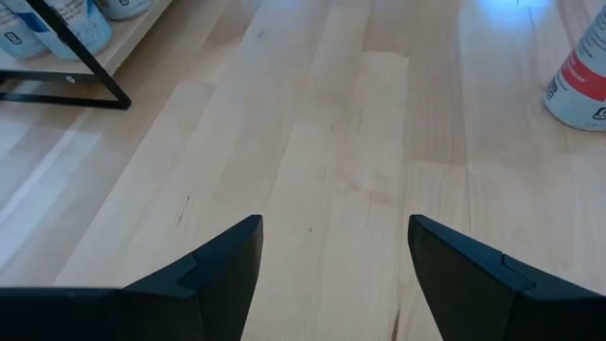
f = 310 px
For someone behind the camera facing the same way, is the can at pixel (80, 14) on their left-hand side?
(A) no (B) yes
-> B
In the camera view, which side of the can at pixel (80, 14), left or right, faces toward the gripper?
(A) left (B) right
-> B
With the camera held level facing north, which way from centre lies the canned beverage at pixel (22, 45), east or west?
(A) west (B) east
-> A
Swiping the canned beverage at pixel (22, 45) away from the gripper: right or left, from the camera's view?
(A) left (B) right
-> A
